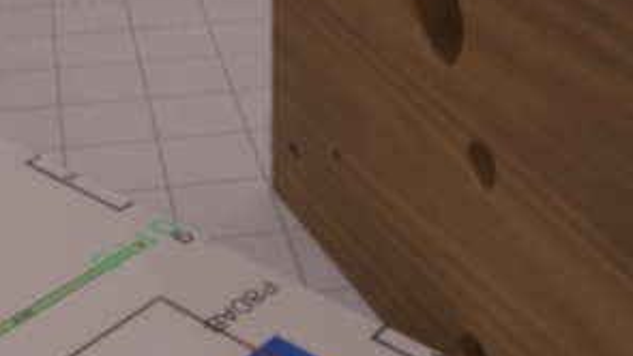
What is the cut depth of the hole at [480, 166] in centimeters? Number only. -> 0.5
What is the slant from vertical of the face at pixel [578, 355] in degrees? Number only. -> 0
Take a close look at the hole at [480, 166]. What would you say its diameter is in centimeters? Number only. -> 1.2
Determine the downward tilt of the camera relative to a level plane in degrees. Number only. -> 31
